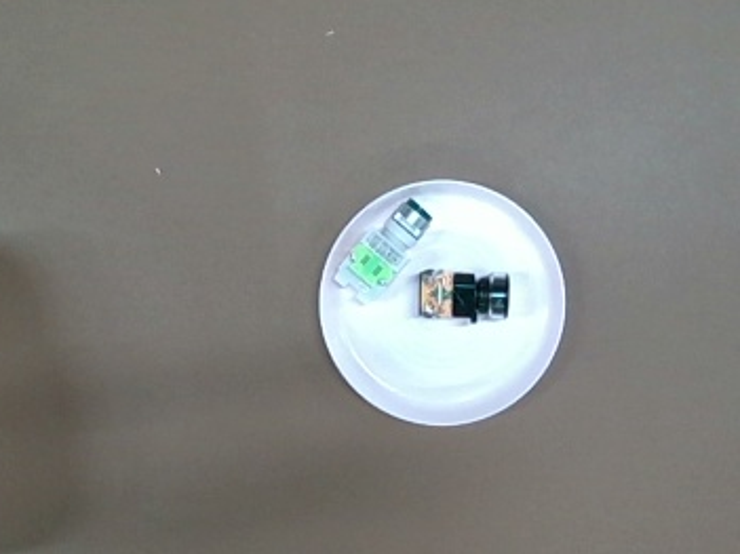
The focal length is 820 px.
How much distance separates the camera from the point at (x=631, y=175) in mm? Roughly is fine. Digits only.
609

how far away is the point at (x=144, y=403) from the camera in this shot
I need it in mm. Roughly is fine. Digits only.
649

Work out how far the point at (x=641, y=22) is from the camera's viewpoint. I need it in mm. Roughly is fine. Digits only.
604

